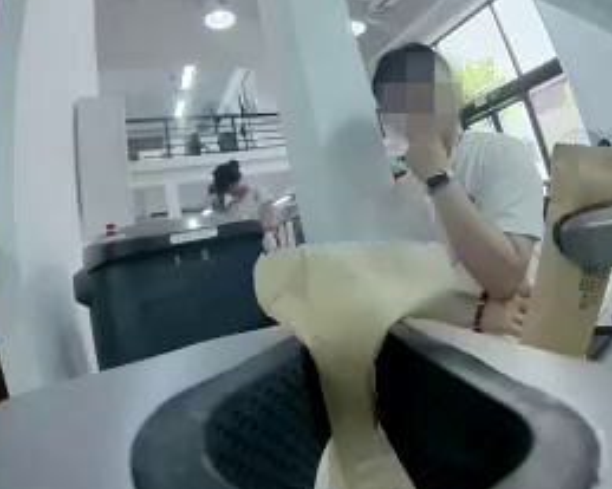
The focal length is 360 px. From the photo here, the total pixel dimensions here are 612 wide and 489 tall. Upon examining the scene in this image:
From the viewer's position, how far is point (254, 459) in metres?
0.082

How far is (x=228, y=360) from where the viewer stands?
0.088 metres

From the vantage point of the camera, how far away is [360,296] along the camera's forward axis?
9.8cm

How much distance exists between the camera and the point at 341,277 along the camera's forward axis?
0.100 metres

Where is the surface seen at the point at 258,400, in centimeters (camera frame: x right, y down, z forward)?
(-1.1, 3.6, 8.3)

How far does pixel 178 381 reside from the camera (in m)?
0.081

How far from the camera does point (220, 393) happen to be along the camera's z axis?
0.076 m

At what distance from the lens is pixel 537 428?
5.4 centimetres

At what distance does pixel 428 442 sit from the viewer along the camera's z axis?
0.090 metres

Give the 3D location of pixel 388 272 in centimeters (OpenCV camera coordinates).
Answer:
(2.3, 0.9, 10.3)

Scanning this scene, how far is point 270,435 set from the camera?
0.088 metres

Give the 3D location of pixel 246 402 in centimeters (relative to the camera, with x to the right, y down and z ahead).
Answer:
(-1.3, 3.5, 8.0)
